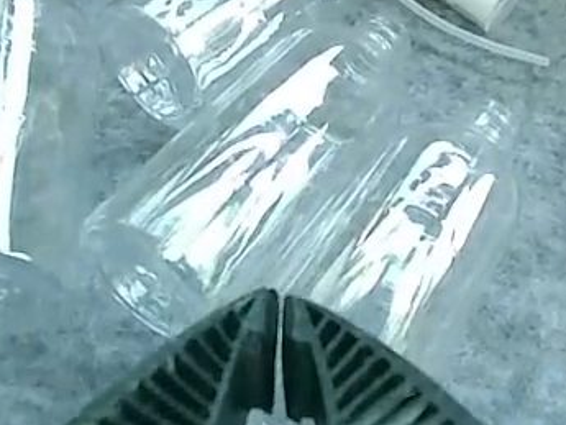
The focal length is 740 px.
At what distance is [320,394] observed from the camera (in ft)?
0.353

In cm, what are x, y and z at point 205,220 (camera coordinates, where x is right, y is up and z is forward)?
(-2.0, -0.2, 19.2)

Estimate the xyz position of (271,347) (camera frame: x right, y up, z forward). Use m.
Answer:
(-0.002, -0.023, 0.127)

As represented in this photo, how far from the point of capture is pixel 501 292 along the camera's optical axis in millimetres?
196

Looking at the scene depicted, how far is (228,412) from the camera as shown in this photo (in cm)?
10.5

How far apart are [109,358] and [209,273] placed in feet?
0.100

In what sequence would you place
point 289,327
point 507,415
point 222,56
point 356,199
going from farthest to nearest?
point 222,56, point 356,199, point 507,415, point 289,327

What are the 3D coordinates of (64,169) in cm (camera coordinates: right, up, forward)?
(-5.9, 1.2, 20.7)

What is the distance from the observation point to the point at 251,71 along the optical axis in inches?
8.74

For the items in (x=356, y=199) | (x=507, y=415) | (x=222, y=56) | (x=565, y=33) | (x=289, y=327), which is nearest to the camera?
(x=289, y=327)

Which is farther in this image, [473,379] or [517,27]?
[517,27]

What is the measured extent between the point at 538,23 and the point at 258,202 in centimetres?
13.2

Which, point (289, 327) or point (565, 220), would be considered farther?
point (565, 220)

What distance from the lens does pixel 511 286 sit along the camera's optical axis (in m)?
0.197

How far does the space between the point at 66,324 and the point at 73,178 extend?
1.67 inches

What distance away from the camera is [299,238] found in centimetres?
19.2

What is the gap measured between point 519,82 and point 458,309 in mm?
89

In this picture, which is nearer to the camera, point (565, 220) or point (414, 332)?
point (414, 332)

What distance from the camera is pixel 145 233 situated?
192 mm

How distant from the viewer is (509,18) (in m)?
0.257

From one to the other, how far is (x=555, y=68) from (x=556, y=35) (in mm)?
17

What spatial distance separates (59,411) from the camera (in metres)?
0.175

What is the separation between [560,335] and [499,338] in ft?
0.054
